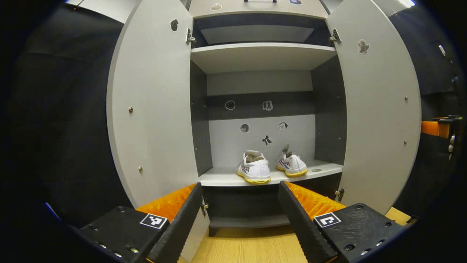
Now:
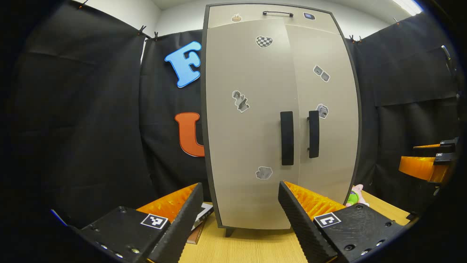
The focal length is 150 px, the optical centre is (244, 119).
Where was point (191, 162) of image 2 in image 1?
hidden
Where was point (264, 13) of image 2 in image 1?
[245, 0]
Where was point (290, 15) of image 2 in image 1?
[274, 0]
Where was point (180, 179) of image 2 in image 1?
hidden
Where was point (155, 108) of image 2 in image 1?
hidden
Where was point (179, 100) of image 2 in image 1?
hidden
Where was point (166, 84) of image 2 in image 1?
hidden
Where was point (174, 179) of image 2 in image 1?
hidden
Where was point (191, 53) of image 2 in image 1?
hidden
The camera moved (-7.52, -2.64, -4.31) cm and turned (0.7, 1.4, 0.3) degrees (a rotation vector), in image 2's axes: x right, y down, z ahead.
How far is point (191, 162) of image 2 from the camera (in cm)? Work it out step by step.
Match in image 1: hidden, so can't triangulate
Depth ≈ 89.5 cm
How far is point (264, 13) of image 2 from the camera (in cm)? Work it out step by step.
Match in image 1: (245, 0)
Lens distortion: too large to triangulate
Depth ≈ 40.0 cm
